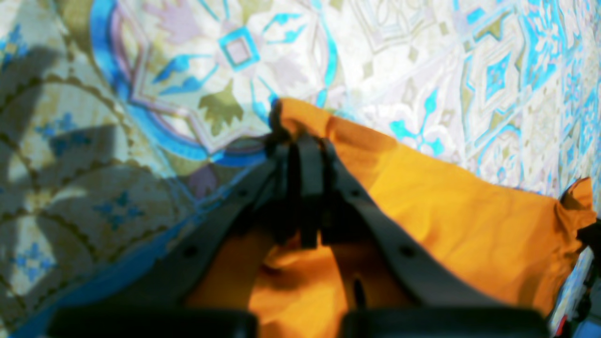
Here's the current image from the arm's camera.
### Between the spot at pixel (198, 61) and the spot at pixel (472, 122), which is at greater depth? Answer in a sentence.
Of the spot at pixel (198, 61) and the spot at pixel (472, 122), the one farther from the camera is the spot at pixel (472, 122).

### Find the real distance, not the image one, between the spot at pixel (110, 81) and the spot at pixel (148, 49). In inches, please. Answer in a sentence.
The distance from the spot at pixel (110, 81) to the spot at pixel (148, 49) is 0.6 in.

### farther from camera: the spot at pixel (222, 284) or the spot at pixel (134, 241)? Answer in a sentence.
Given the spot at pixel (222, 284) and the spot at pixel (134, 241), the farther one from the lens is the spot at pixel (134, 241).

